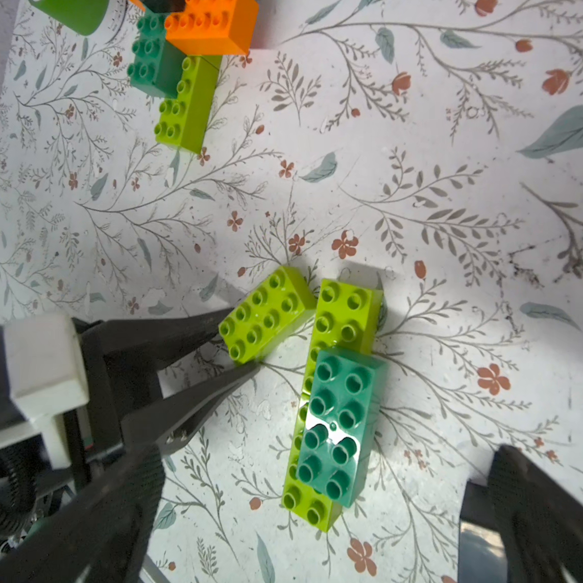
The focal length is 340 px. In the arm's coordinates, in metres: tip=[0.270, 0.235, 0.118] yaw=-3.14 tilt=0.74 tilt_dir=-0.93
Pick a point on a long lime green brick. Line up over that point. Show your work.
Long lime green brick: at (270, 315)
Spot straight below the gripper: (420, 392)
Error right in the image ≈ -0.080 m
Error up in the image ≈ 0.039 m
Image right, in the arm's axes = (cos(yaw), sin(yaw)) = (cos(-3.14), sin(-3.14)) = (-1.000, -0.002)
Image up, in the arm's axes = (-sin(yaw), cos(yaw)) = (0.002, -1.000)
Move = error right × image right + error up × image up = -0.080 × (-1.000, -0.002) + 0.039 × (0.002, -1.000) = (0.080, -0.039) m
Goal = tip + move = (0.270, 0.235) + (0.080, -0.039) = (0.350, 0.196) m
Distance to move = √(0.080² + (-0.039)²) = 0.089 m
Lined up already (within 0.02 m)? 0.089 ≥ 0.02, so no
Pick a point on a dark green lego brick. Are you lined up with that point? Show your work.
Dark green lego brick: at (154, 70)
Spot straight below the gripper: (420, 392)
Error right in the image ≈ -0.177 m
Error up in the image ≈ 0.203 m
Image right, in the arm's axes = (cos(yaw), sin(yaw)) = (cos(-3.14), sin(-3.14)) = (-1.000, -0.002)
Image up, in the arm's axes = (-sin(yaw), cos(yaw)) = (0.002, -1.000)
Move = error right × image right + error up × image up = -0.177 × (-1.000, -0.002) + 0.203 × (0.002, -1.000) = (0.177, -0.203) m
Goal = tip + move = (0.270, 0.235) + (0.177, -0.203) = (0.447, 0.032) m
Distance to move = √(0.177² + (-0.203)²) = 0.269 m
Lined up (within 0.02 m)? 0.269 ≥ 0.02, so no
